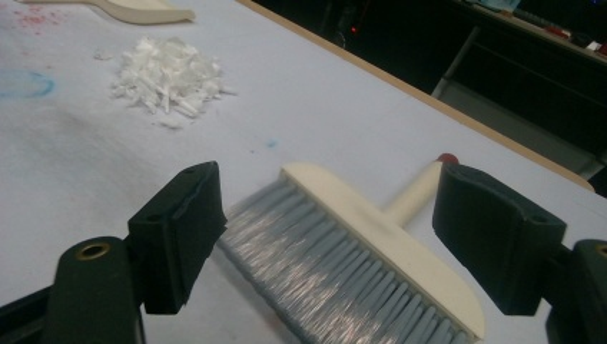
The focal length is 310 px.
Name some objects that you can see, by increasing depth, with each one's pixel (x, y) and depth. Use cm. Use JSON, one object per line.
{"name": "wooden brush", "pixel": [335, 267], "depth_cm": 19.7}
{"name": "white shredded paper pile", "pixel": [171, 75], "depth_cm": 30.9}

